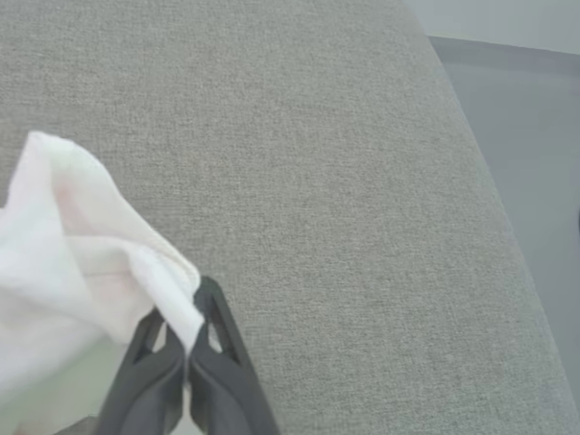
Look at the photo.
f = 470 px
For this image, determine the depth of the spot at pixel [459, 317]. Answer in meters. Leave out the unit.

0.279

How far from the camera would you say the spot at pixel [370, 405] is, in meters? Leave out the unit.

0.231

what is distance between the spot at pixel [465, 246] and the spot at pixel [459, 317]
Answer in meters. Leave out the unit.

0.050

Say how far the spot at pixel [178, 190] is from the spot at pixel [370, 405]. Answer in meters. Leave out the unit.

0.141

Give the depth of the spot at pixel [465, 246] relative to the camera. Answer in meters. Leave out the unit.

0.311

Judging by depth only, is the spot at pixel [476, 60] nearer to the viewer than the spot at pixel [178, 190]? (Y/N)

N

